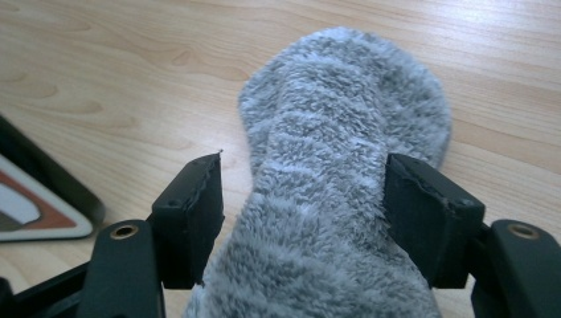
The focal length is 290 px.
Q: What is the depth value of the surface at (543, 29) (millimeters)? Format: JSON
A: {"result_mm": 167}
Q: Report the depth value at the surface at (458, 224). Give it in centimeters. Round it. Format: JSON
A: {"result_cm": 7}
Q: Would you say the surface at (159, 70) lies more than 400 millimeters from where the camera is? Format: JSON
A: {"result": false}
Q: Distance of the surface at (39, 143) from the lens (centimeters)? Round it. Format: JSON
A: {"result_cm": 21}
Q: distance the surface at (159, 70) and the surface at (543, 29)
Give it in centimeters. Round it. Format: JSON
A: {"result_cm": 25}
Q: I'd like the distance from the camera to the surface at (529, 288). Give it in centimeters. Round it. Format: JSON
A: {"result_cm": 5}
